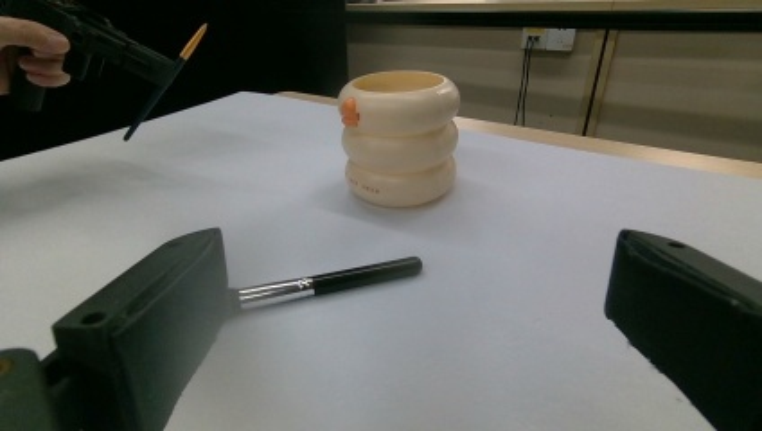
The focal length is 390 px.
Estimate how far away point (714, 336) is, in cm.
6.3
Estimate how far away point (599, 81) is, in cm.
133.0
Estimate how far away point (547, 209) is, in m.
0.330
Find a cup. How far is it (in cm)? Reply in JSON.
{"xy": [398, 103], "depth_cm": 29.3}
